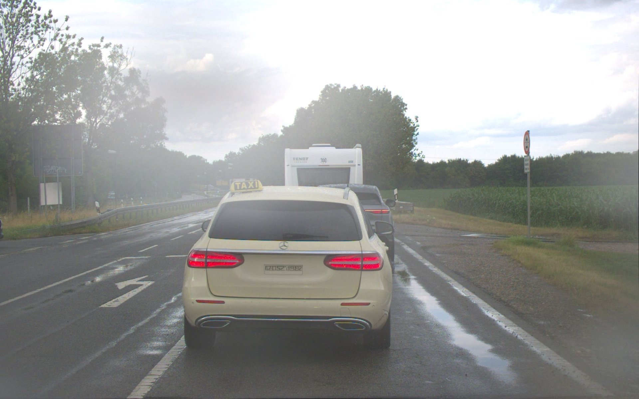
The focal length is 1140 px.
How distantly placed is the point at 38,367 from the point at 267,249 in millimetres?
2157

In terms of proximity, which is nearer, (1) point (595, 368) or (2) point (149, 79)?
(1) point (595, 368)

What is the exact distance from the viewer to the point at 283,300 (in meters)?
9.14

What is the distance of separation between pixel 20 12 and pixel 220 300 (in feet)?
165

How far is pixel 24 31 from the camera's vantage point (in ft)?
185

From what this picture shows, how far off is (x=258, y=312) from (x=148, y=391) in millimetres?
1166

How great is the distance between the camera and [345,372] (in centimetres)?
913

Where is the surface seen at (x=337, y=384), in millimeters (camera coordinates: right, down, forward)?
(153, 1453, 8816)

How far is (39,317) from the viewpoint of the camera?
43.1 ft

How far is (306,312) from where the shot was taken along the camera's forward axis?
29.7 ft

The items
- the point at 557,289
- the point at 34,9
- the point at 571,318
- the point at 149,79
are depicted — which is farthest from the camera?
the point at 149,79

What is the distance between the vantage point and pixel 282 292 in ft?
30.0

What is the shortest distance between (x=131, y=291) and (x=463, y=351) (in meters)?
7.09

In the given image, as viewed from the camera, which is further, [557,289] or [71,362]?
[557,289]

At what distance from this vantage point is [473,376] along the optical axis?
358 inches

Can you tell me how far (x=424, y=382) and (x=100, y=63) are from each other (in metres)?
63.3

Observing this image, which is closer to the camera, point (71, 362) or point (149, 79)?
point (71, 362)

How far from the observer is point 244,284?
360 inches

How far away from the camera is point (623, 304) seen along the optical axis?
1501cm

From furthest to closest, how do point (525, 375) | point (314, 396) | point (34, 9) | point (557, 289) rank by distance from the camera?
point (34, 9), point (557, 289), point (525, 375), point (314, 396)

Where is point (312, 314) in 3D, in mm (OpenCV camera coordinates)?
(-41, 945, 9103)

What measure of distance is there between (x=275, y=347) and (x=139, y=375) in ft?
3.62

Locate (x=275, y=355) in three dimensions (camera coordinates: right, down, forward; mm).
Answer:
(-341, 1294, 9273)
